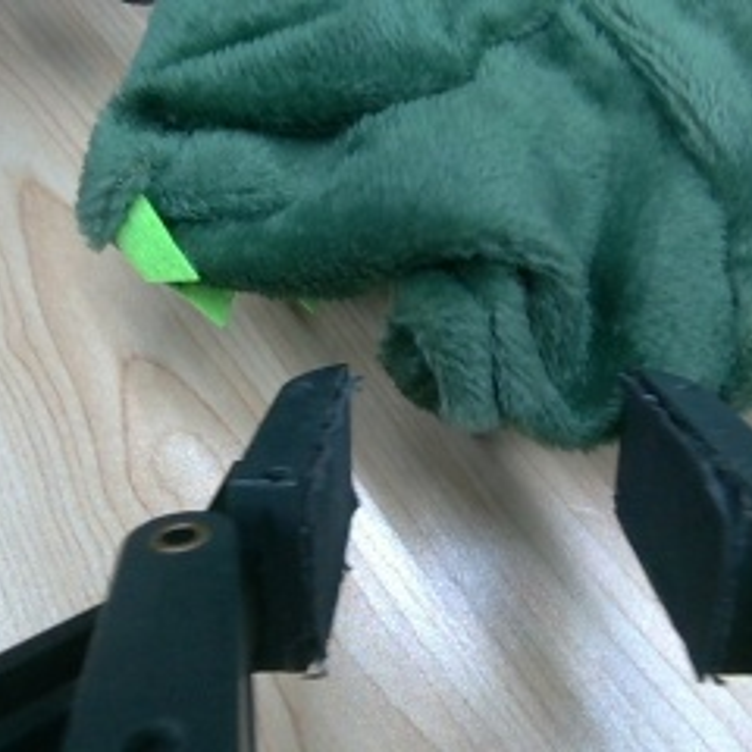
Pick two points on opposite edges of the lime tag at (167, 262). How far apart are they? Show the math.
Physical size ~ 2.3 cm
Edge pixels: (127, 220), (225, 325)
Size in the image = sqrt((225 - 127)**2 + (325 - 220)**2) = 144 px
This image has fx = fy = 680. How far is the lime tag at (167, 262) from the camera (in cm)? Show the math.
Distance = focal length * physical size / size in the image = 680 * 2.3 / 144 = 10.9 cm
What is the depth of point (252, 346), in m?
0.146
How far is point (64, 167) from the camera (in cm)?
16.4
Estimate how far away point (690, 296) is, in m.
0.104
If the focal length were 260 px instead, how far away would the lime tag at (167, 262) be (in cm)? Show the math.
Distance = focal length * physical size / size in the image = 260 * 2.3 / 144 = 4.2 cm
